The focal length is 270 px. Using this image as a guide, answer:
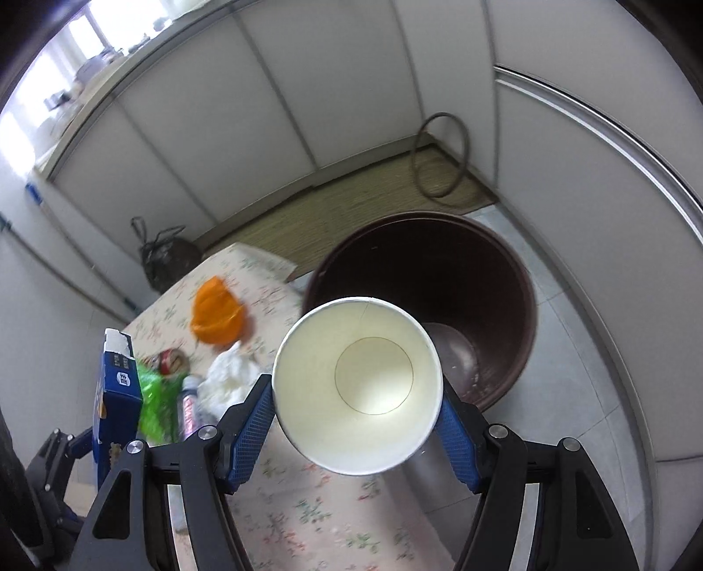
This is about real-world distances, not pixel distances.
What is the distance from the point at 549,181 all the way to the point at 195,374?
685 mm

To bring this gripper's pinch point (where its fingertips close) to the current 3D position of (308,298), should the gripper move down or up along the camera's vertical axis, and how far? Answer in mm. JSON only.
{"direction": "up", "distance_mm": 47}

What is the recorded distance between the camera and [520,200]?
0.492 metres

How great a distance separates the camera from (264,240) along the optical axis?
847mm

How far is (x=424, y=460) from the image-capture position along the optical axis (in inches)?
16.85

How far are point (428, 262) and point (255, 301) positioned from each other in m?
0.260

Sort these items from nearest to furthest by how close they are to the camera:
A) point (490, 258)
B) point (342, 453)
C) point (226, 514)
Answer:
point (226, 514)
point (342, 453)
point (490, 258)

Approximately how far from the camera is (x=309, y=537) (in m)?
0.205

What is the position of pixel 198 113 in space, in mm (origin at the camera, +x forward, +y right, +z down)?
(515, -435, -544)

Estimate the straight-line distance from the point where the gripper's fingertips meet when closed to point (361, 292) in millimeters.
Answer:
276

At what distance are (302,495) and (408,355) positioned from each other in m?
0.226

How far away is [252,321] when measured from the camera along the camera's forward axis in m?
0.360

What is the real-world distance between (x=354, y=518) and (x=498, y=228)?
2.253ft

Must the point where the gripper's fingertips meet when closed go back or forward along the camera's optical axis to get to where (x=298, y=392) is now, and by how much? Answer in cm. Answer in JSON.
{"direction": "back", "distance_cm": 1.8}

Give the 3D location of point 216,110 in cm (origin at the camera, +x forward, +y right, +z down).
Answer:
(53.3, -38.4, -55.0)

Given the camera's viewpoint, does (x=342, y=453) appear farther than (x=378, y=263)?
No

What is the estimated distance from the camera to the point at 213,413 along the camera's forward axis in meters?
0.272

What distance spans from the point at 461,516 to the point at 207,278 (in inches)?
25.33

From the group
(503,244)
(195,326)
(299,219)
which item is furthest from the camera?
(299,219)

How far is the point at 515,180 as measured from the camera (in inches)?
18.45

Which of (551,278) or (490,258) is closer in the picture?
(490,258)

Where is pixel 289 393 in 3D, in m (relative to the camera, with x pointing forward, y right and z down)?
(0.107, -0.027, 0.036)

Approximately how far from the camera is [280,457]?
259mm

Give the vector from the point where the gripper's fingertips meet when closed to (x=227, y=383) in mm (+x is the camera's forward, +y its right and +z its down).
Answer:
(153, -147, 52)

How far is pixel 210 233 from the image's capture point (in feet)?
2.870

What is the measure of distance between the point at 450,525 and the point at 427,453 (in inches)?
6.32

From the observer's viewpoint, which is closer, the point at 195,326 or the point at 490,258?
the point at 490,258
